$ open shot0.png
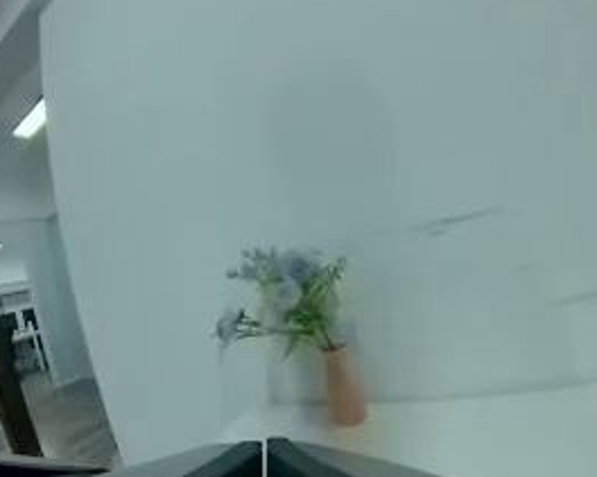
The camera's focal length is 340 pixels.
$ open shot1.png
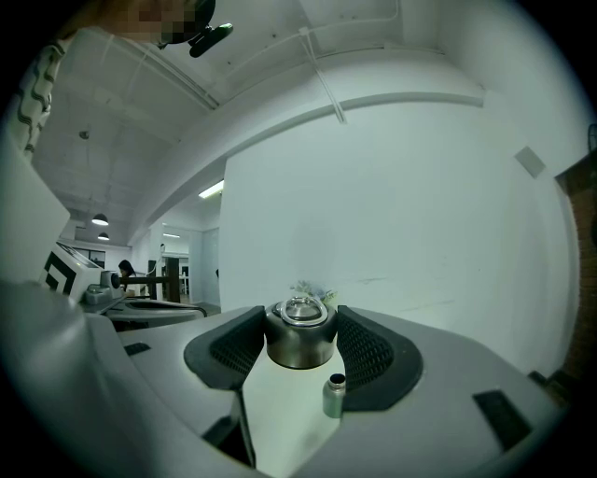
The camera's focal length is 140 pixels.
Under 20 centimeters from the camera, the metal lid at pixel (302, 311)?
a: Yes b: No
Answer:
a
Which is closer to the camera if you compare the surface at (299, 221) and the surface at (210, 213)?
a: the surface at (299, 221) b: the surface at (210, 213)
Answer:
a
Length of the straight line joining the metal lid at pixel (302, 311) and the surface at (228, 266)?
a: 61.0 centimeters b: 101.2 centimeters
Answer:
b
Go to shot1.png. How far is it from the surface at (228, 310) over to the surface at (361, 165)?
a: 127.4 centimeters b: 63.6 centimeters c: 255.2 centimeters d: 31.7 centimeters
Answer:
a
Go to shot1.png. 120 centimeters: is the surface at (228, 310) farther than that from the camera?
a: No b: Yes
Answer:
a
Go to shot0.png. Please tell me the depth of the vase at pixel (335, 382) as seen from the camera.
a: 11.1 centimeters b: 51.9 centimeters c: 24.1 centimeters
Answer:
b
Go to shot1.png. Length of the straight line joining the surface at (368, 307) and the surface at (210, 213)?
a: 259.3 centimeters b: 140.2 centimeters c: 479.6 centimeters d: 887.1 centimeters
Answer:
c
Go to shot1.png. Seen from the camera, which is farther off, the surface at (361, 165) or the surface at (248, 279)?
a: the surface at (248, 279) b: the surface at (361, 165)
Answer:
a
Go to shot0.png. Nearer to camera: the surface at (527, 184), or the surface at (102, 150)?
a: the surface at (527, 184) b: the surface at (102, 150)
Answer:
a
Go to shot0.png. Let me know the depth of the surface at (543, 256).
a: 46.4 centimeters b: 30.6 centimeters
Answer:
a
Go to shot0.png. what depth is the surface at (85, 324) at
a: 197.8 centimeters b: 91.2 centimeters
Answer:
b
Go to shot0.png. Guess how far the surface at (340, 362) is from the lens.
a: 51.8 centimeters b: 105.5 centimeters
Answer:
a
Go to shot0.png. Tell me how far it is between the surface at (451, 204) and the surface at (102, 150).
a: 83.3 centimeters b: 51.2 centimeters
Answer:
a
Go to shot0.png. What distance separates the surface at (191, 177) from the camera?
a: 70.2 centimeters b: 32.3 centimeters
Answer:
a
